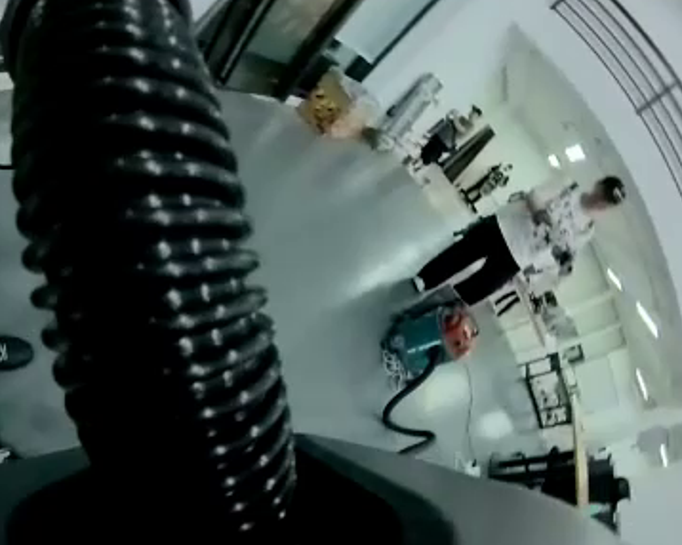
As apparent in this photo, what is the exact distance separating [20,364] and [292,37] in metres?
2.551

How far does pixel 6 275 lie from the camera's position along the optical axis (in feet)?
1.637

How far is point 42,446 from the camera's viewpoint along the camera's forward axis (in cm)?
41.2

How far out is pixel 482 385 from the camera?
2.694 m

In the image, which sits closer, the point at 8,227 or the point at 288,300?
the point at 8,227

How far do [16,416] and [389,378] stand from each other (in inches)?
67.10

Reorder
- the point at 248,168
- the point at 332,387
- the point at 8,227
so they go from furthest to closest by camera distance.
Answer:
the point at 248,168
the point at 332,387
the point at 8,227

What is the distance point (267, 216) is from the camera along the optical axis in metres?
1.536

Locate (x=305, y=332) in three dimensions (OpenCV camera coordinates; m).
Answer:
(-0.156, 0.279, 1.340)

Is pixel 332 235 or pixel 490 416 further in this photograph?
pixel 490 416

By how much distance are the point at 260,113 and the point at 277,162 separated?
573 mm

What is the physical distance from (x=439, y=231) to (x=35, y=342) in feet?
12.936

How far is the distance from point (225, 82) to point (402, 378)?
90.78 inches

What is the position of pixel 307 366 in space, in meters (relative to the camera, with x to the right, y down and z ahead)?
(-0.134, 0.419, 1.257)

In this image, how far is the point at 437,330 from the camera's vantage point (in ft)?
5.247

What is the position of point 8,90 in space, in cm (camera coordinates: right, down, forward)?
(-148.1, -99.0, 66.2)

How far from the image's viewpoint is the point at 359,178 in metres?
2.726

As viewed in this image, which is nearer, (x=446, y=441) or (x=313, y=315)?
(x=313, y=315)

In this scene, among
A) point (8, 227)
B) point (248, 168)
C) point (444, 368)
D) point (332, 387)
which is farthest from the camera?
point (444, 368)

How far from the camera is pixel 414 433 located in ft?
5.098

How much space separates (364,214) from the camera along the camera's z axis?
2410 millimetres

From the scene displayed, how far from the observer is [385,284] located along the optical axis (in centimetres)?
210.9

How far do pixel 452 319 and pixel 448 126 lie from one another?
4388 mm
